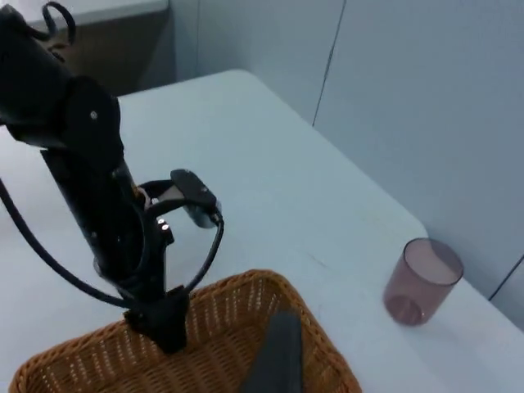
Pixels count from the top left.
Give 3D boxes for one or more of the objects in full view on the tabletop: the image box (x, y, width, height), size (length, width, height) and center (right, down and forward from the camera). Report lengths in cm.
1. pink transparent cup: [383, 238, 80, 88]; [6.6, 6.6, 10.0]; [19.1, 11.0, 61.3] cm

